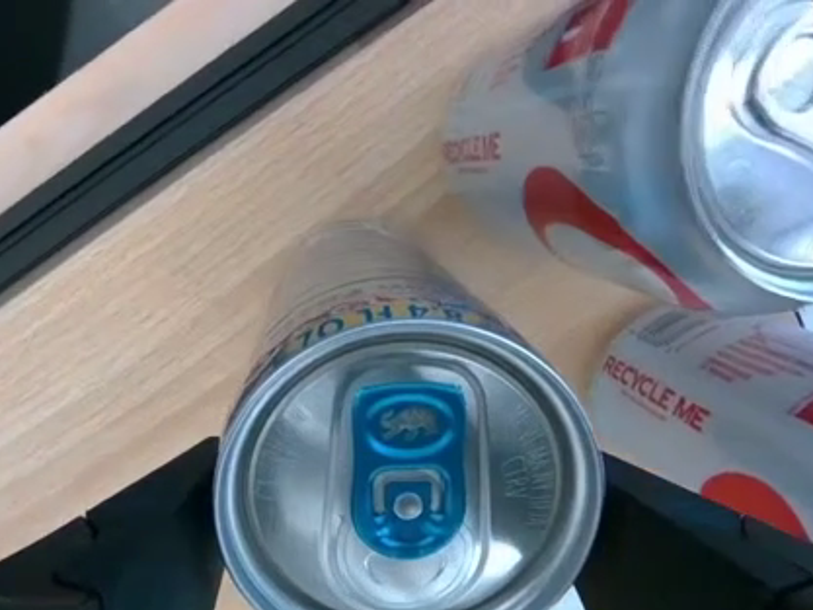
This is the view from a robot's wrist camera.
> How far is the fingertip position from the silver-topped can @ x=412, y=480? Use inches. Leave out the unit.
1.1
